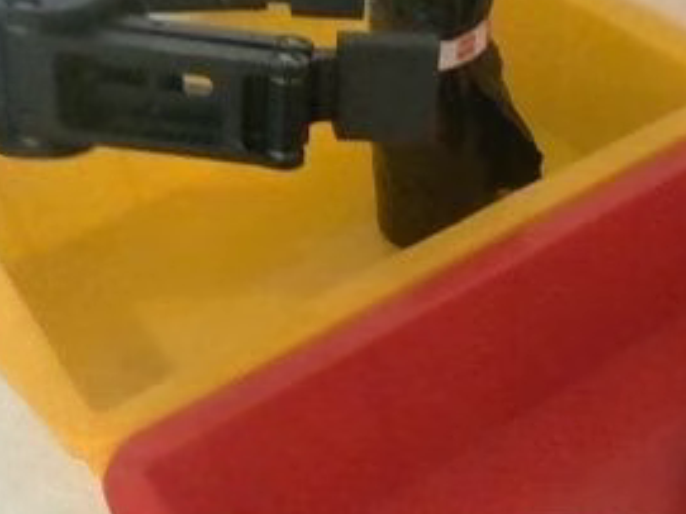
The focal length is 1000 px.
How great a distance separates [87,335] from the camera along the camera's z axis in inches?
14.30

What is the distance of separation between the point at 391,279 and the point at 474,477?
2.82 inches

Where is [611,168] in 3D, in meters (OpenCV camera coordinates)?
(0.080, -0.026, 0.292)

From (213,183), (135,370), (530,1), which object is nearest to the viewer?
(135,370)

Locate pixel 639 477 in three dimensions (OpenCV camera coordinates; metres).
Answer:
(0.088, 0.066, 0.286)

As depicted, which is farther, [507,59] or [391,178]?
[507,59]

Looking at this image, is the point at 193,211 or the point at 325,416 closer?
the point at 325,416

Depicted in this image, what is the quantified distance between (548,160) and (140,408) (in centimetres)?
20.5

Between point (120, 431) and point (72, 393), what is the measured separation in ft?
0.068

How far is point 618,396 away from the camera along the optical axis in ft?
1.015

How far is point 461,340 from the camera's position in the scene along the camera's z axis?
0.272m

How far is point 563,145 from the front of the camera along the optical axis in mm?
394

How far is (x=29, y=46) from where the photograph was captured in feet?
0.561

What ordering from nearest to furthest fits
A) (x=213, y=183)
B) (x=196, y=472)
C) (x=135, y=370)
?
1. (x=196, y=472)
2. (x=135, y=370)
3. (x=213, y=183)

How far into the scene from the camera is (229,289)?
370mm

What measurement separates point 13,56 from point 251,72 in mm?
39

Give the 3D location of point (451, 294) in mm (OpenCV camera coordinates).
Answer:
(29, 10, 262)

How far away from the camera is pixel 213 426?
0.781ft

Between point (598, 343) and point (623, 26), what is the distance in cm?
11.7

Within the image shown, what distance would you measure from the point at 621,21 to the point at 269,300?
0.160 meters

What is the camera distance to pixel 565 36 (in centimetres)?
37.4

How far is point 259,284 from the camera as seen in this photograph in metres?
0.370

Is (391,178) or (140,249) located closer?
(391,178)
